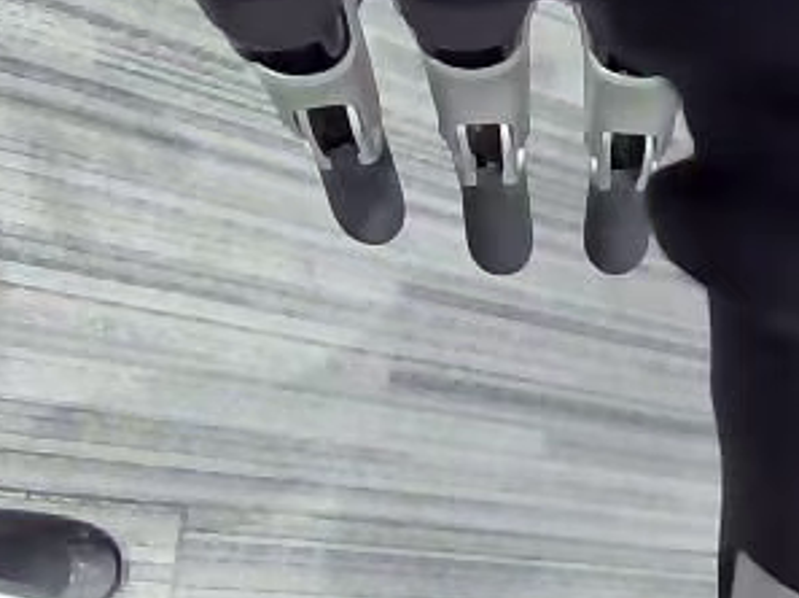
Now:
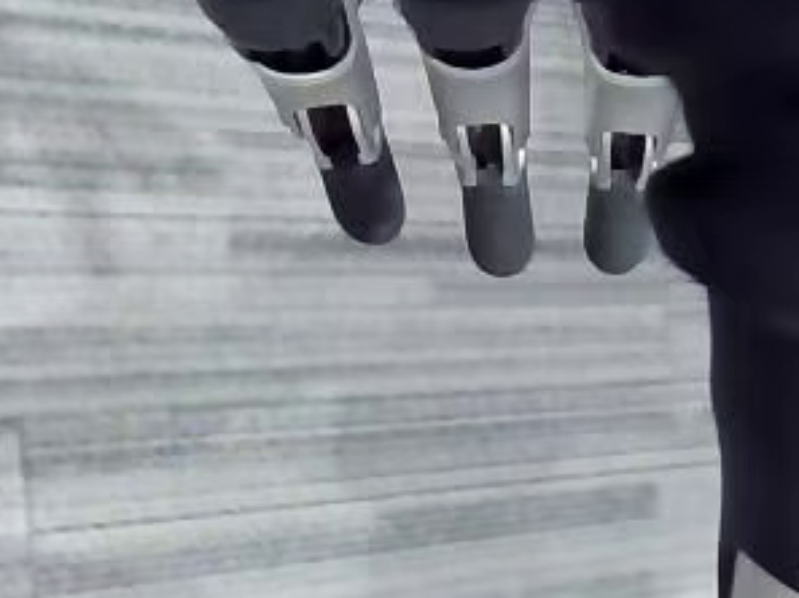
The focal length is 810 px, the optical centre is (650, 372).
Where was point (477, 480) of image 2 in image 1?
out of view
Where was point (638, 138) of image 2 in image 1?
on the gripper
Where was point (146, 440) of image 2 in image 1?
[293, 541]
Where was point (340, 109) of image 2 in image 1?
on the gripper
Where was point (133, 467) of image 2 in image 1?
[276, 564]
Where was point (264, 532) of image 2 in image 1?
out of view
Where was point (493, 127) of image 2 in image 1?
on the gripper
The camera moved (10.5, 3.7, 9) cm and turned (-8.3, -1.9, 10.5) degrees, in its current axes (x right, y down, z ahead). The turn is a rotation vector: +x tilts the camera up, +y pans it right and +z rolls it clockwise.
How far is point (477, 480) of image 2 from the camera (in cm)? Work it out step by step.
Same point in image 1: out of view, so can't triangulate
Depth ≈ 63.3 cm
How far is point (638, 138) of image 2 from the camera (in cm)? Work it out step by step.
Same point in image 1: it moves with the camera, so can't triangulate
Depth ≈ 15.3 cm
